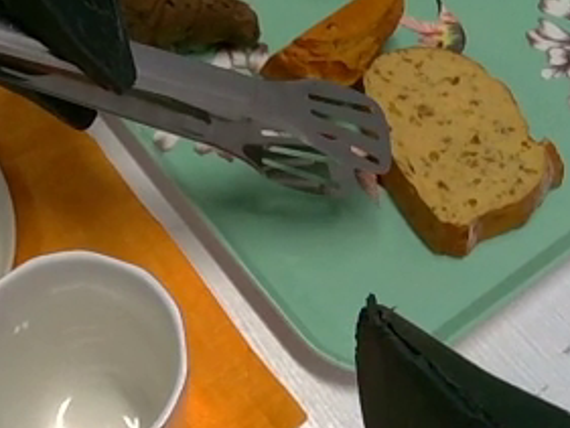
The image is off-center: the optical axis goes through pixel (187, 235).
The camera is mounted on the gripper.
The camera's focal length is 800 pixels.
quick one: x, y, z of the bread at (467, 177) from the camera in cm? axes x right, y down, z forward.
(14.6, -3.0, 41.3)
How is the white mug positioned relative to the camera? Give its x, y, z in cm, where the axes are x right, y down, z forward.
(-5.0, 5.0, 34.6)
